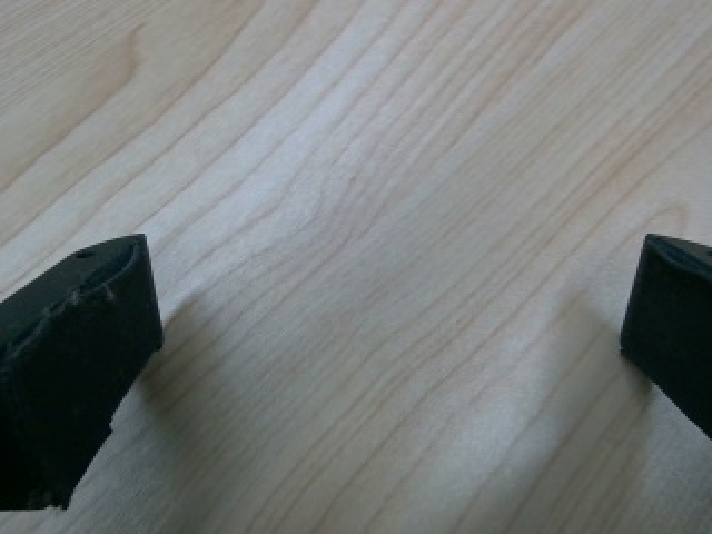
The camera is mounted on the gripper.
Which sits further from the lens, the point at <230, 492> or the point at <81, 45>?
That's the point at <81, 45>.
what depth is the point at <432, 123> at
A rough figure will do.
Approximately 5 in.
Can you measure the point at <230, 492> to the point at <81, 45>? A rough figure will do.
Estimated: 5 in.
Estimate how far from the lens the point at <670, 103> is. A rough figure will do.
Roughly 5 in from the viewpoint.
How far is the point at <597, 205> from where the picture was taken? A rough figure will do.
Depth: 4 in.
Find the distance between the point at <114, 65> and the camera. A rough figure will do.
About 5 in from the camera.
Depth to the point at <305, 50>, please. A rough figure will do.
Close to 5 in.
